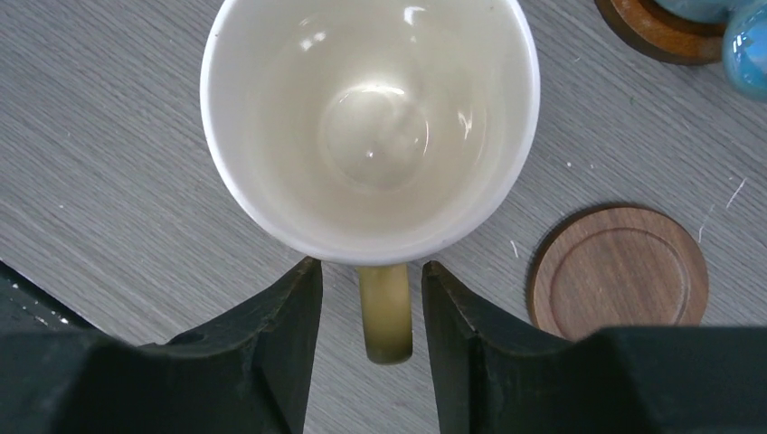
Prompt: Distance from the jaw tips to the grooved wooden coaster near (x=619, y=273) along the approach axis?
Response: Estimated 2.4cm.

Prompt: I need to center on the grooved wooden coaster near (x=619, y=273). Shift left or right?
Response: The answer is right.

